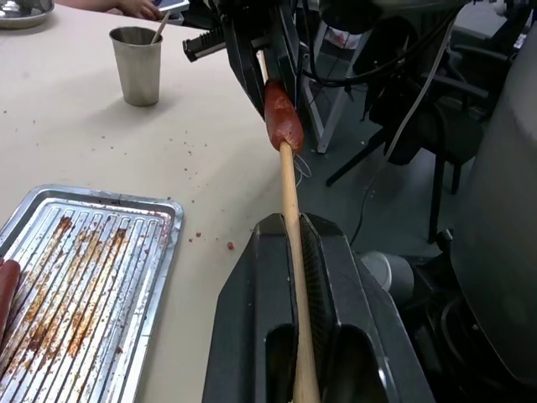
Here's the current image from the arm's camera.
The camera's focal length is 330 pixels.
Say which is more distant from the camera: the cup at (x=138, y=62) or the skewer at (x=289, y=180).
The cup

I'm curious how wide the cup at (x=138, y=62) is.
5.2 centimeters

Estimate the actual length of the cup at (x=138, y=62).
9.9 centimeters

